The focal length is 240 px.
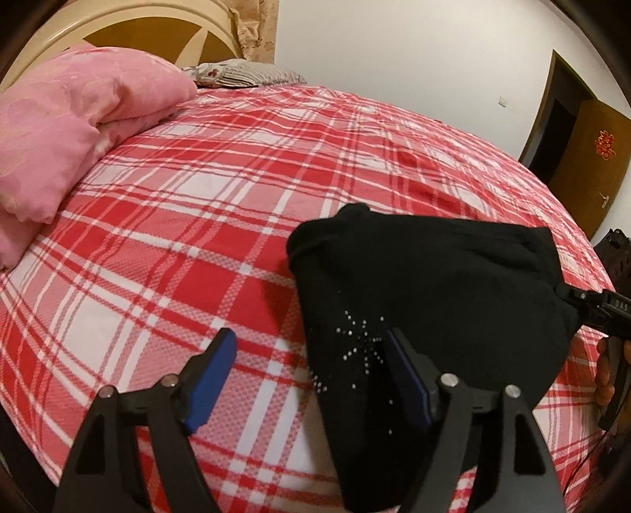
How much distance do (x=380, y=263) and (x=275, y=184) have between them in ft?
0.478

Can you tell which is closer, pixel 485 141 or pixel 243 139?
pixel 243 139

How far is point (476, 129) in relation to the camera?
1554 millimetres

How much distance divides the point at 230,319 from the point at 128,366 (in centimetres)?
7.0

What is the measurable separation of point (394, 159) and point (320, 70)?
190.1 cm

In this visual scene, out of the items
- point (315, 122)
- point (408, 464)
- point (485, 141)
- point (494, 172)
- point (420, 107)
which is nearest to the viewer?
point (408, 464)

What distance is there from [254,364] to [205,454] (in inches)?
2.21

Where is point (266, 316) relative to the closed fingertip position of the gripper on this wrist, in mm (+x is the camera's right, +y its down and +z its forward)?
(-24, -8, 4)

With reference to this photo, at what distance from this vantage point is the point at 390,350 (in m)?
0.098

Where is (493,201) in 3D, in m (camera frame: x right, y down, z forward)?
(0.351, -0.128, 0.343)

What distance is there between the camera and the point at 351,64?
1.443 m

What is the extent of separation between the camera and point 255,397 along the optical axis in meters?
0.105

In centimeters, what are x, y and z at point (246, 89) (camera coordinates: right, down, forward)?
(-21.2, -61.7, 64.0)

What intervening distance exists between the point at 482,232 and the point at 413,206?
0.094 meters

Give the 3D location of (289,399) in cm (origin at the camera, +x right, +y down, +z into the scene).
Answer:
(-0.9, 6.5, 10.7)

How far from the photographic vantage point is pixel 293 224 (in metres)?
0.190

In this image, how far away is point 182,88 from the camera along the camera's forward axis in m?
0.350

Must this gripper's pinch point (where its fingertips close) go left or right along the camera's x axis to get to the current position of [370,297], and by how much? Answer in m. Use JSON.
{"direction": "right", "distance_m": 0.032}

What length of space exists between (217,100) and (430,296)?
0.693 m

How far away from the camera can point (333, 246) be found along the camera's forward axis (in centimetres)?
12.7

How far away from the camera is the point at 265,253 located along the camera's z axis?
0.165 meters

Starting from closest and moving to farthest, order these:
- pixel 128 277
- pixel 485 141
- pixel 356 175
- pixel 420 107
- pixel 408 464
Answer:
pixel 408 464 → pixel 128 277 → pixel 356 175 → pixel 485 141 → pixel 420 107

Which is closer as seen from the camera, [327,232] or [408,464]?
[408,464]

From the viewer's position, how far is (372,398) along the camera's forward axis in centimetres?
9.1

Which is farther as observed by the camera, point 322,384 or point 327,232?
point 327,232

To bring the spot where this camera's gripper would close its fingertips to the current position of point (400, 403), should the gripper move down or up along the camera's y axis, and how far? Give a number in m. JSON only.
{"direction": "down", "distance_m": 0.024}

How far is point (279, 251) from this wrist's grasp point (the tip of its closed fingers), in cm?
6.3
